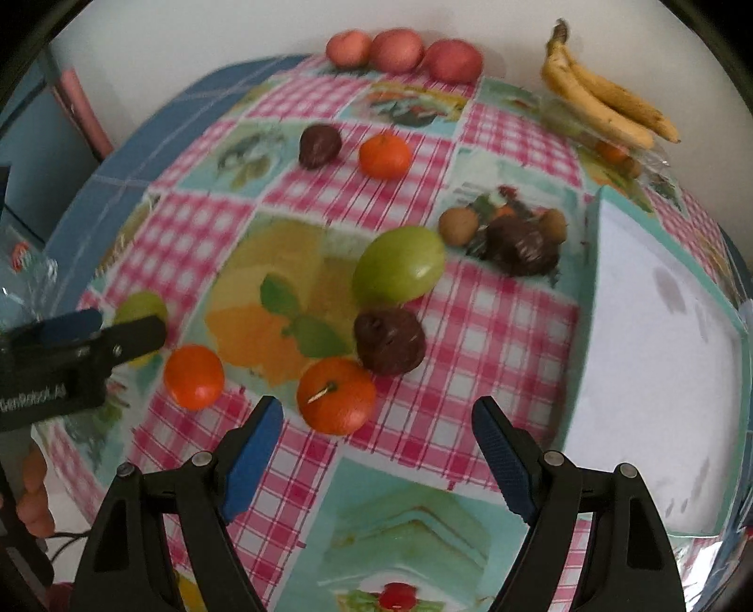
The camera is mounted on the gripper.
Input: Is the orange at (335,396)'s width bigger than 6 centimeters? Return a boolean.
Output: False
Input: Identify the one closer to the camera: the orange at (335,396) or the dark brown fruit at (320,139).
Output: The orange.
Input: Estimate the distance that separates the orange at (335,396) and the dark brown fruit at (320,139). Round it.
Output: 18 centimeters.
